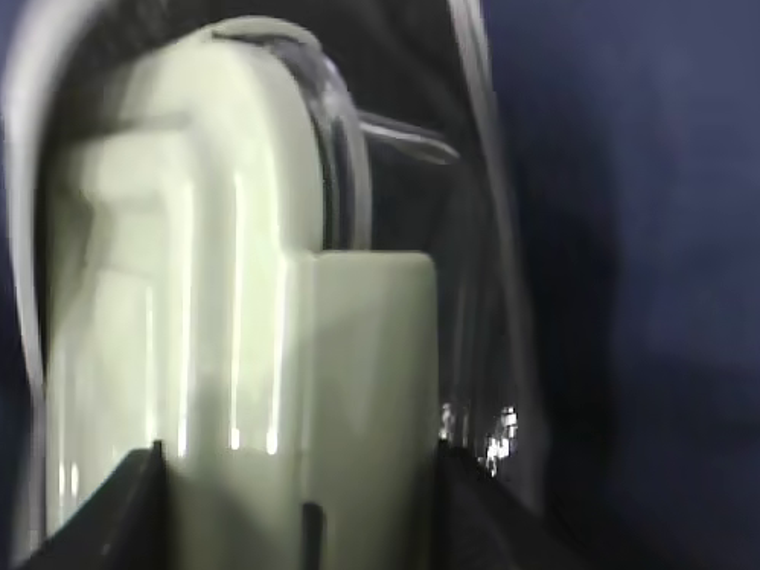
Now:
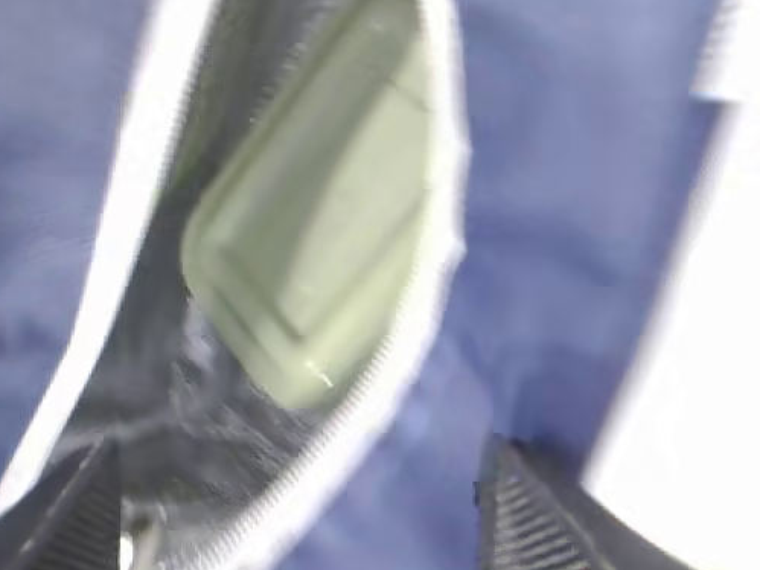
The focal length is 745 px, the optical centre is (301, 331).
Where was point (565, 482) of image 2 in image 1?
on the gripper
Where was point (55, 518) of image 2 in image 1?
on the gripper
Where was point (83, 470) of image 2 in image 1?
on the gripper
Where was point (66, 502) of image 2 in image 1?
on the gripper
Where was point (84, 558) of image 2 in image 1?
on the gripper
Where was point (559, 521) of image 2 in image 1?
on the gripper
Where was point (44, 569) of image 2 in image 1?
on the gripper
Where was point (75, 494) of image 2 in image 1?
on the gripper
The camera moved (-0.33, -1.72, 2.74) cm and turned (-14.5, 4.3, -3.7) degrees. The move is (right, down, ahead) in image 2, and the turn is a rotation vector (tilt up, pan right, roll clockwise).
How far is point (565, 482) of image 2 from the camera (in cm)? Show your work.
Same point in image 1: it moves with the camera, so can't triangulate
Depth by eye ≈ 10.1 cm
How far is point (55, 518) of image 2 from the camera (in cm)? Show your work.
Same point in image 1: it moves with the camera, so can't triangulate
Depth by eye ≈ 9.2 cm
